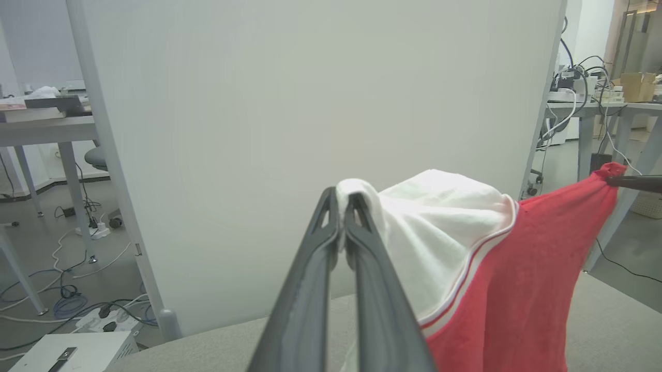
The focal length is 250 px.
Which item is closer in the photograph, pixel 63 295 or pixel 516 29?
pixel 516 29

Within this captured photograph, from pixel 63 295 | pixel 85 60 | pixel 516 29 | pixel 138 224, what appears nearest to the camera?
pixel 85 60

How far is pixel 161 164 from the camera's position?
0.558 meters

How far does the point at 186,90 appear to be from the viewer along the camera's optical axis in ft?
1.726

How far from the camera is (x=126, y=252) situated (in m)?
1.373

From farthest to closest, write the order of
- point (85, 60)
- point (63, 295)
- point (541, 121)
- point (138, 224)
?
point (63, 295) → point (541, 121) → point (138, 224) → point (85, 60)

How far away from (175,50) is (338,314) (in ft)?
2.042

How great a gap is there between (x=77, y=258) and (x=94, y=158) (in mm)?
586

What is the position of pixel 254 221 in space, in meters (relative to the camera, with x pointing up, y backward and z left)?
(-0.120, -0.659, 0.199)

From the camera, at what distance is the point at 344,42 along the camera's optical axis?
0.579 metres

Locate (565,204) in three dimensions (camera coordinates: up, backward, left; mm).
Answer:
(-31, -267, -255)

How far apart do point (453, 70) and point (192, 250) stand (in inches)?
32.82

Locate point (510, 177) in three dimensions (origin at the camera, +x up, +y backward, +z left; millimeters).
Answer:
(-8, -852, -614)

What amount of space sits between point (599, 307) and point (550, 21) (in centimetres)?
75.7

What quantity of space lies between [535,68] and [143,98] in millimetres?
1037

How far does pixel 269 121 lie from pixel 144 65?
0.874ft

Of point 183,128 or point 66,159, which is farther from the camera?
point 66,159

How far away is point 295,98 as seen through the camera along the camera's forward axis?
0.589m

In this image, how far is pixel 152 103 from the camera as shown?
516 mm

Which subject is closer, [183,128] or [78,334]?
[183,128]

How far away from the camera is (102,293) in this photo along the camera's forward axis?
1.082 meters

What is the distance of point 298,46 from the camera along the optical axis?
0.556 m

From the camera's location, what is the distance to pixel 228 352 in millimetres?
436
